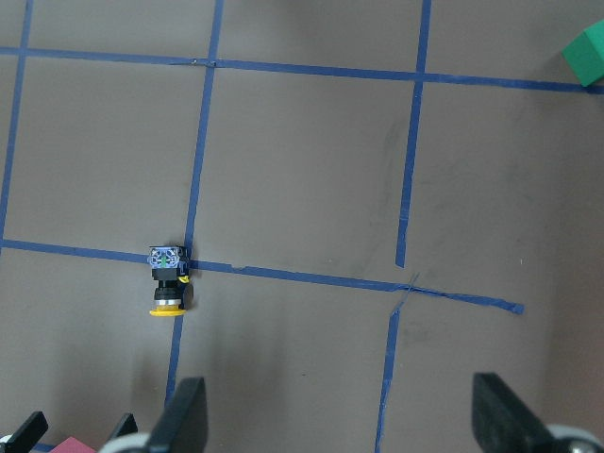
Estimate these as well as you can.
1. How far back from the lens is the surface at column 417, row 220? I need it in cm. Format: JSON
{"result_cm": 48.6}
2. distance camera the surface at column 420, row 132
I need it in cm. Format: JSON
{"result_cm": 48.8}
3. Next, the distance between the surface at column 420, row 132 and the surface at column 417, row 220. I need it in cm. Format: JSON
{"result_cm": 9.8}
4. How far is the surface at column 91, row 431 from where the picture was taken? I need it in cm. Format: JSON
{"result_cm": 51.4}
